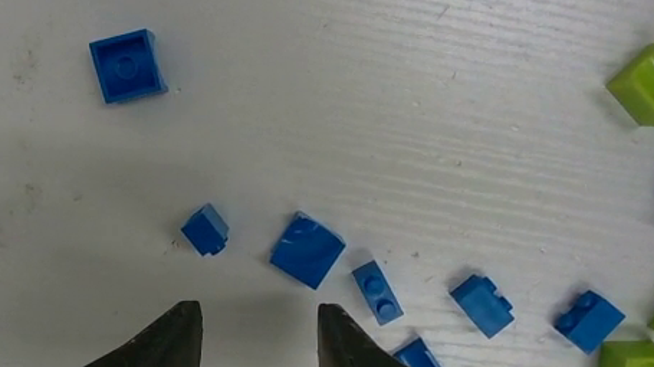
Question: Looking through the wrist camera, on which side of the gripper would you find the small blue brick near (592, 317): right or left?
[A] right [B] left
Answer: A

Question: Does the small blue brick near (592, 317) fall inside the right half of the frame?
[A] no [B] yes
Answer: B

